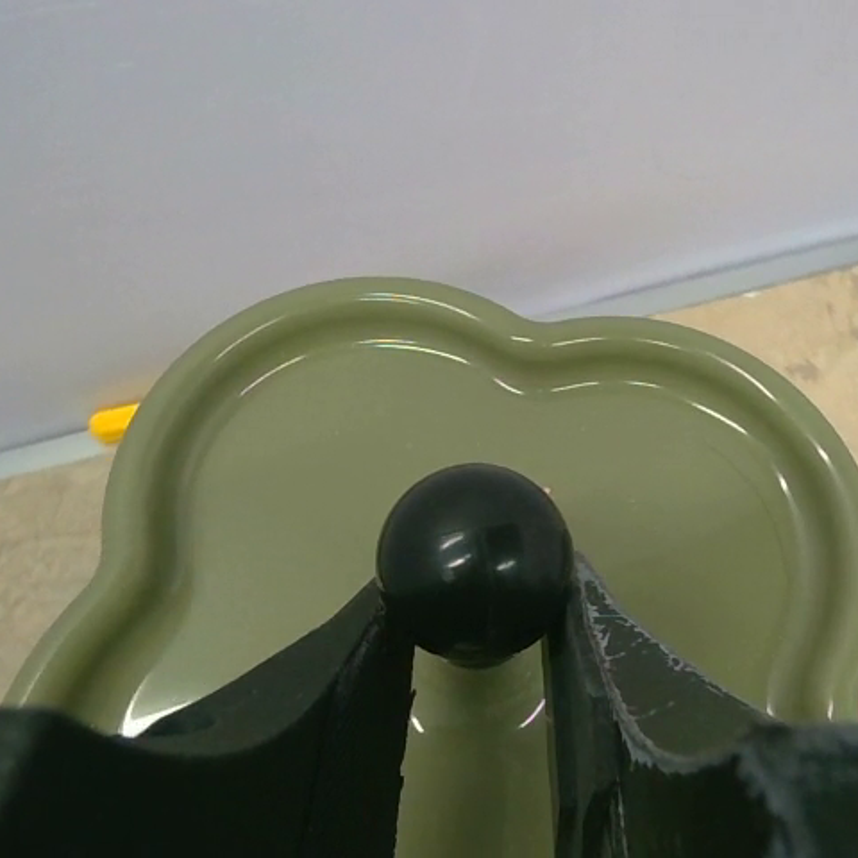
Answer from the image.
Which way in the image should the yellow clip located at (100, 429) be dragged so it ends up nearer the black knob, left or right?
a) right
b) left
a
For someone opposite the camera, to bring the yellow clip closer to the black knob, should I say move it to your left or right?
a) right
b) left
b
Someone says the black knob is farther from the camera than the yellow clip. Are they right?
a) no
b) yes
a
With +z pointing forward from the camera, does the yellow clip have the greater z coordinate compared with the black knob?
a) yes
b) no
a
